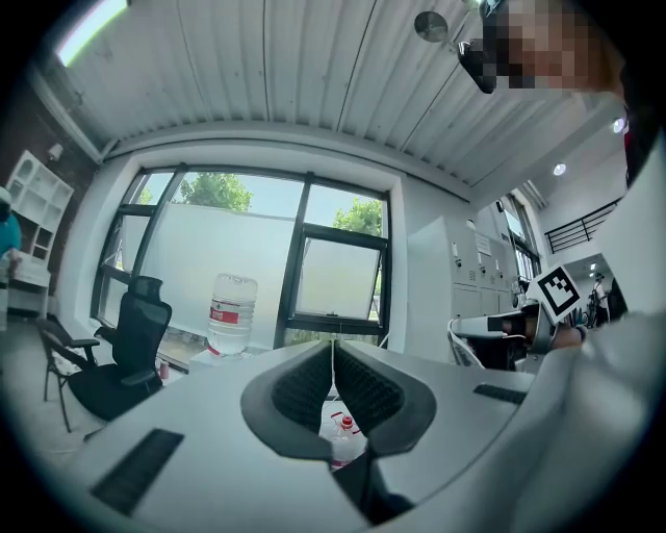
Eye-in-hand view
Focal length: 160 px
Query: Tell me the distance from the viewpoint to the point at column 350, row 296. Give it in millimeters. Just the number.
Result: 1662
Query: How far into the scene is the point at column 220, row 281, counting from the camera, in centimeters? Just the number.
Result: 76.7
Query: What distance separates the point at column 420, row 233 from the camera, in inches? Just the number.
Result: 47.7
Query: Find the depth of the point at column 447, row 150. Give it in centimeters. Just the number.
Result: 143.5
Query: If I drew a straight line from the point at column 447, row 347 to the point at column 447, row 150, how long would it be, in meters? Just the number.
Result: 2.161
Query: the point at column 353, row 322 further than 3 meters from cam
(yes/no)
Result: no
